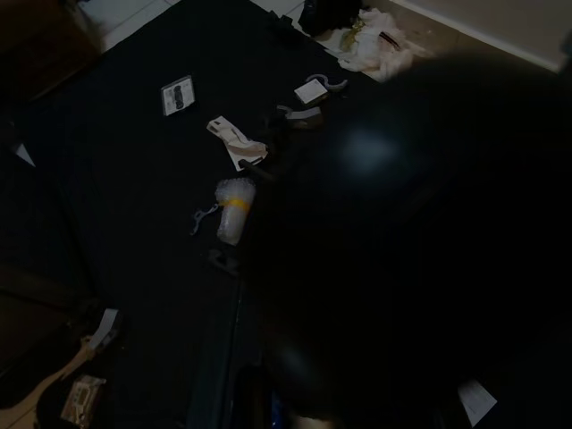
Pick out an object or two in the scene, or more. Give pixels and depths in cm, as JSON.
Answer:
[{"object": "pale plastic bottle", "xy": [233, 197], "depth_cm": 81.8}]

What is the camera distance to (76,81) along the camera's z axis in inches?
49.76

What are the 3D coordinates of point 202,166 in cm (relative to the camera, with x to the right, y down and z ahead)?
(-22.0, -12.4, 94.5)

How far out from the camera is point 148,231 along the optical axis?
2.937 feet

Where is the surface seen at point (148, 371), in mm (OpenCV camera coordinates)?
(-284, 322, 743)

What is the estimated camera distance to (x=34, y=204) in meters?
0.88

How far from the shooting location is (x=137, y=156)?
1019 mm

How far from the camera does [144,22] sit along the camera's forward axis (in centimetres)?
133.3

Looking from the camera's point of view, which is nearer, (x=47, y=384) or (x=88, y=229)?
(x=47, y=384)

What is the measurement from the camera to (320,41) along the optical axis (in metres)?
1.07

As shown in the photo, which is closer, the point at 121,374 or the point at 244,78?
the point at 121,374

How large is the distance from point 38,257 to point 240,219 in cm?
42.2

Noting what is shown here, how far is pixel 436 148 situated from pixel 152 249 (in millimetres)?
884

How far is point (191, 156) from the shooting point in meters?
0.97

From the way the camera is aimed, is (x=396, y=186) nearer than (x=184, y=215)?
Yes

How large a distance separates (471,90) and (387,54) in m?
0.97

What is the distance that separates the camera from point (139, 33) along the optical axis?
1306 mm

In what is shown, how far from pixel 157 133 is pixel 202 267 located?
1.500 ft
